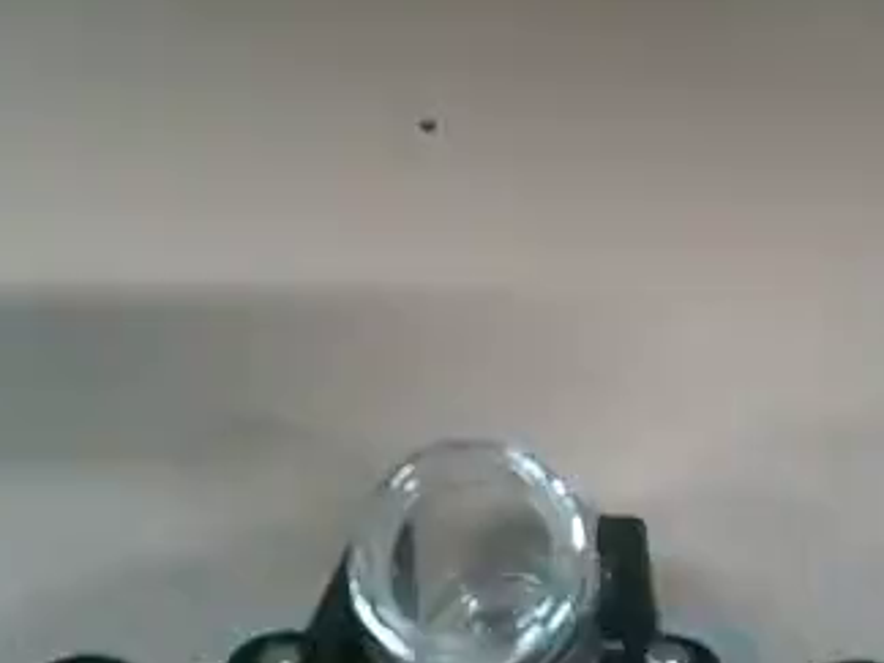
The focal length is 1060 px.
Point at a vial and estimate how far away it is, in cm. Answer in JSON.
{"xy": [476, 555], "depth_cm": 13.7}
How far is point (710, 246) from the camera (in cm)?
20.4
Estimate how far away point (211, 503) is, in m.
0.183
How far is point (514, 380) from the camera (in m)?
0.192
